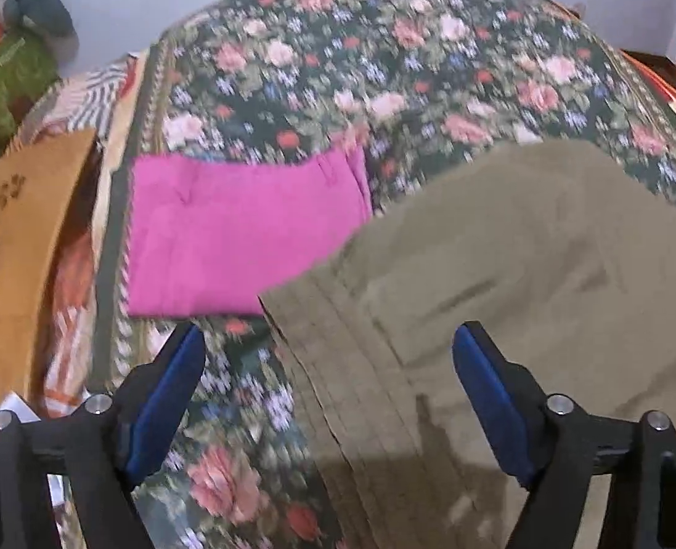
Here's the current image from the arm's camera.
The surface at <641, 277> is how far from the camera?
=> Roughly 218 millimeters.
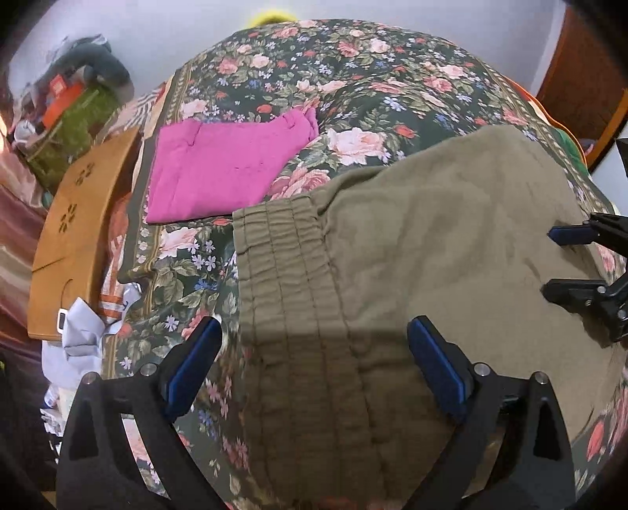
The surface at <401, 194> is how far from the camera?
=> Roughly 143 millimeters.
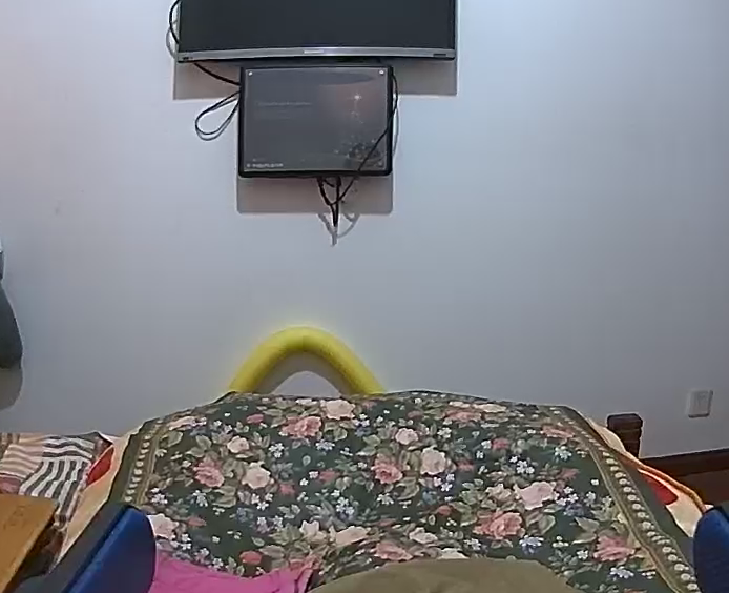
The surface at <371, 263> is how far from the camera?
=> Roughly 1771 millimeters.
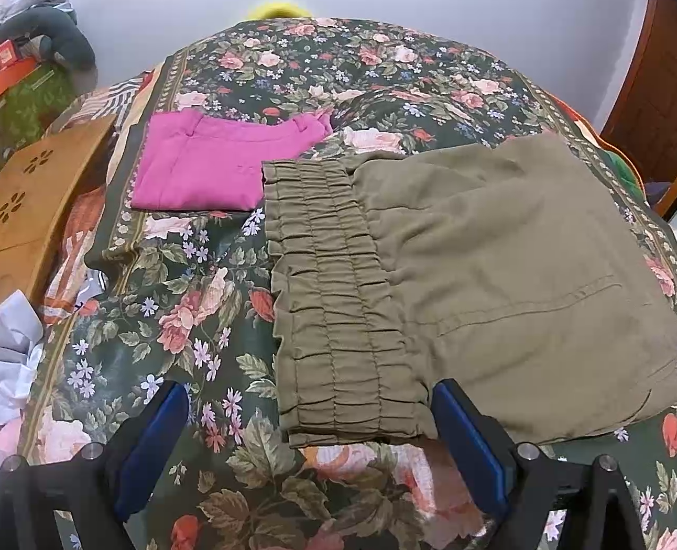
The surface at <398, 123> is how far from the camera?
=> Roughly 308 millimeters.
